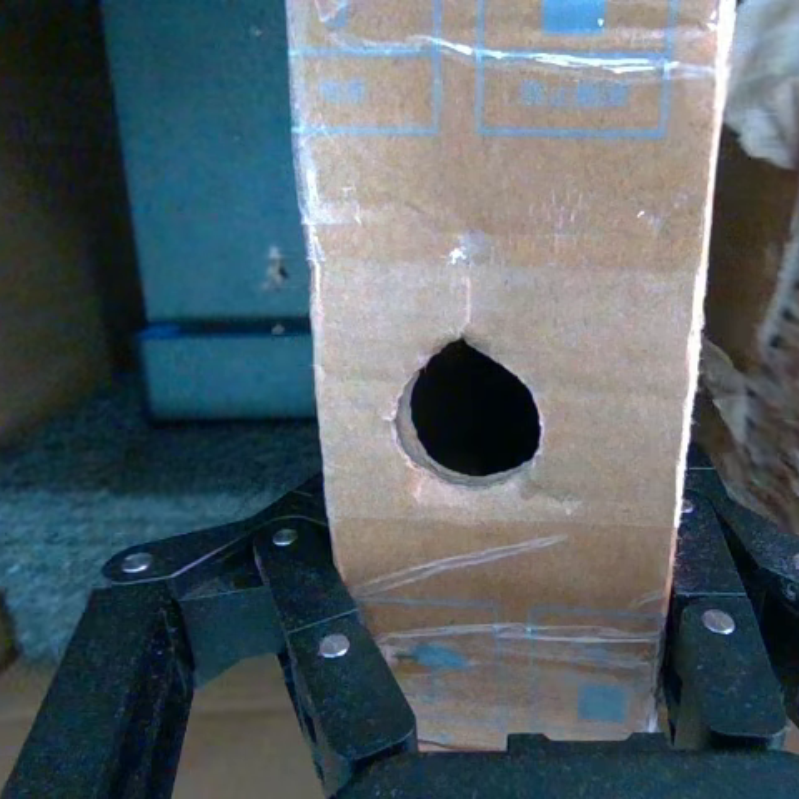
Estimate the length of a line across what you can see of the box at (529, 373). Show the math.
Physical size ~ 4.3 cm
Edge pixels: (317, 373), (694, 373)
Apparent size = 694 - 317 = 377 px
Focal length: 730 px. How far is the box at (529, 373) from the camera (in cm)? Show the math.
Distance = focal length * physical size / apparent size = 730 * 4.3 / 377 = 8.3 cm
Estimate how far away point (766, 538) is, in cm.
10.7
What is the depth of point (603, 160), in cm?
7.5
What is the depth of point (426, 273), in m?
0.080
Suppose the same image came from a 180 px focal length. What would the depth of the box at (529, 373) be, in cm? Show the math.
Distance = focal length * physical size / apparent size = 180 * 4.3 / 377 = 2.1 cm
